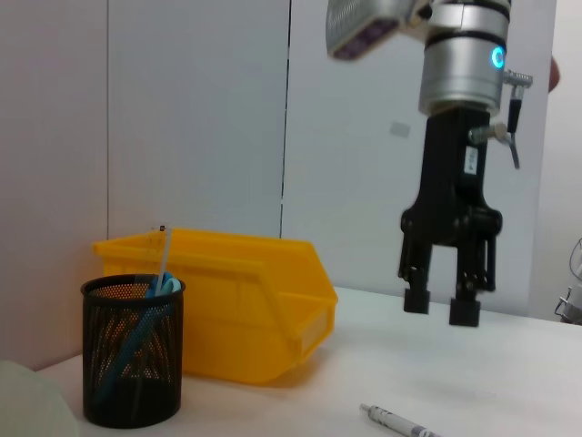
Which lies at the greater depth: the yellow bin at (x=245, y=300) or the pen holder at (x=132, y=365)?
yellow bin
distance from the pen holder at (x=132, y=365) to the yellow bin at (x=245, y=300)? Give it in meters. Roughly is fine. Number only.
0.11
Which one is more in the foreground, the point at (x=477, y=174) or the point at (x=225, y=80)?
point at (x=477, y=174)
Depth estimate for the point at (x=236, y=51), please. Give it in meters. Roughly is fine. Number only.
0.80
